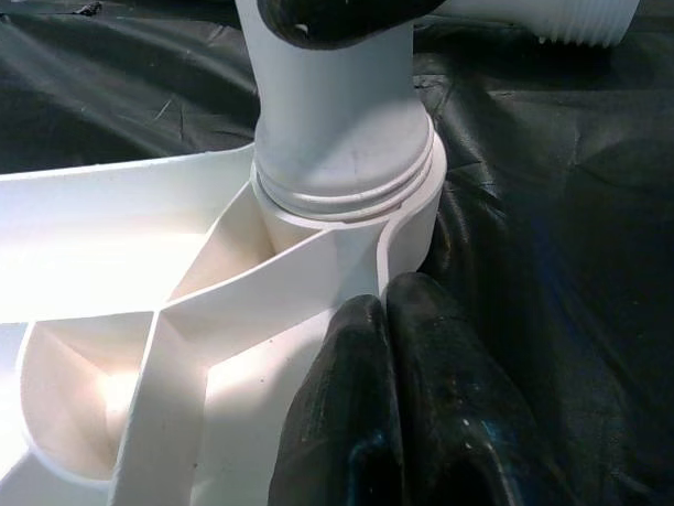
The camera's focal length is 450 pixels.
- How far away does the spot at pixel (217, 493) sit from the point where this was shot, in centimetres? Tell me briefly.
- Looking through the camera, the spot at pixel (217, 493) is about 12.1 centimetres away.
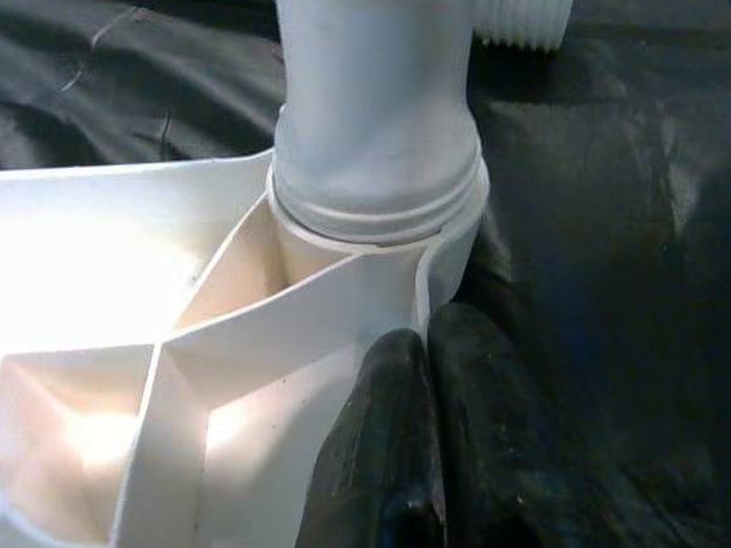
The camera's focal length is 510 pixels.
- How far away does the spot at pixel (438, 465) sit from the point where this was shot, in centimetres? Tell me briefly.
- Looking through the camera, the spot at pixel (438, 465) is about 6.2 centimetres away.
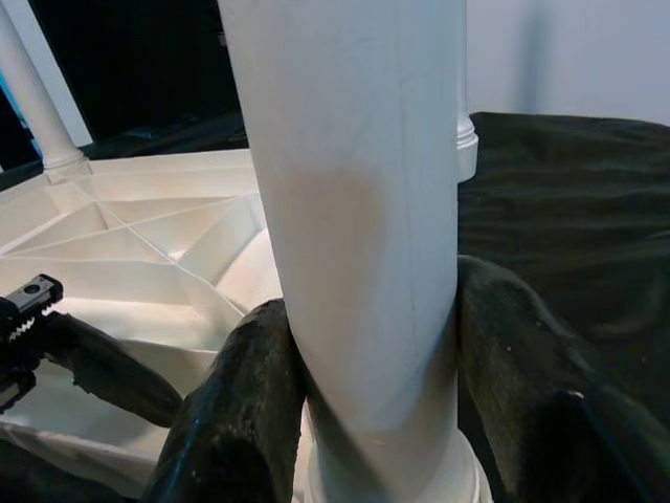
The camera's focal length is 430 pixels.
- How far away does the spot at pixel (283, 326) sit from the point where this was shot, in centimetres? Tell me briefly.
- Looking through the camera, the spot at pixel (283, 326) is about 7.6 centimetres away.
